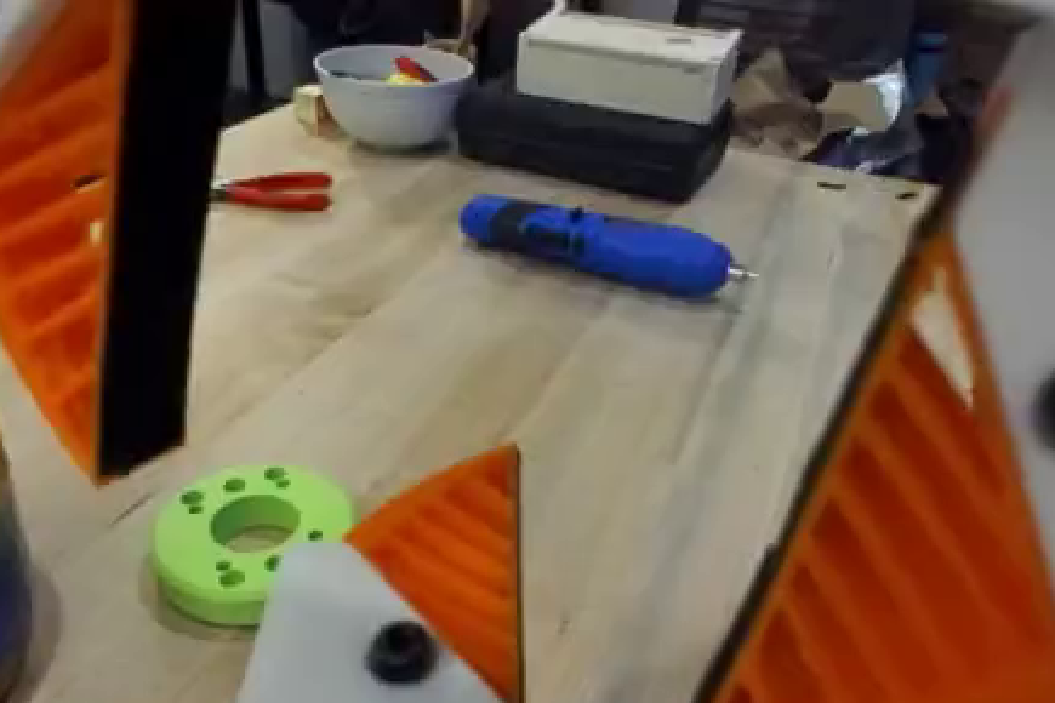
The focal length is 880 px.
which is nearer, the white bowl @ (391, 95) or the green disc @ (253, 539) the green disc
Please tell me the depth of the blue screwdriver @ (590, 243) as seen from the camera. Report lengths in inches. about 25 inches
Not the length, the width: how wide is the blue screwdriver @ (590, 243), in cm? about 4 centimetres
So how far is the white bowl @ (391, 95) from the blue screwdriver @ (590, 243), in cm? about 29 centimetres
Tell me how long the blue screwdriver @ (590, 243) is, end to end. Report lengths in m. about 0.21 metres
